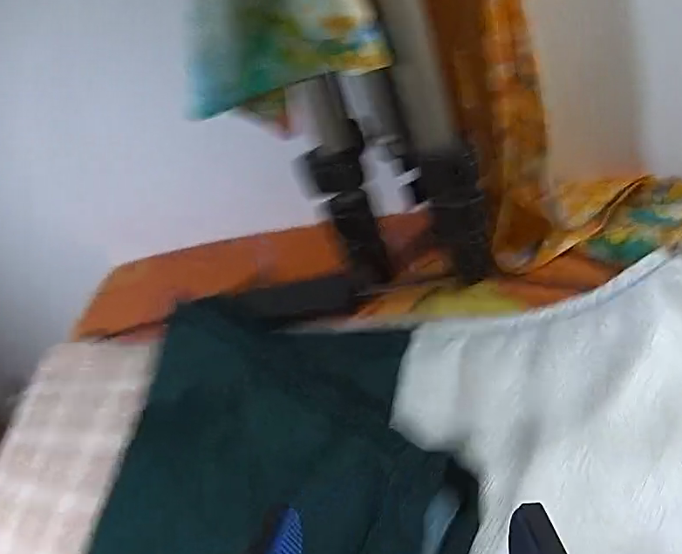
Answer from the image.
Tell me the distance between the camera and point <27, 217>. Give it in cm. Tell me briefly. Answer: Looks like 44.8 cm.
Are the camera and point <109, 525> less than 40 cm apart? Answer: Yes
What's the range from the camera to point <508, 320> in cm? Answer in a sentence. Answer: It's 23.1 cm away.
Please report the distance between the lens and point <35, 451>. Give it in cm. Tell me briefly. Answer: 30.5 cm from the camera.
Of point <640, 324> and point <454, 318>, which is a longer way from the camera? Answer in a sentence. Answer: The more distant is point <454, 318>.
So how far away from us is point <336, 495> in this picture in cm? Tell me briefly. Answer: About 19.4 cm from the camera.
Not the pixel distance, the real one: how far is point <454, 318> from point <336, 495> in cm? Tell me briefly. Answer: Somewhere around 9.9 cm.
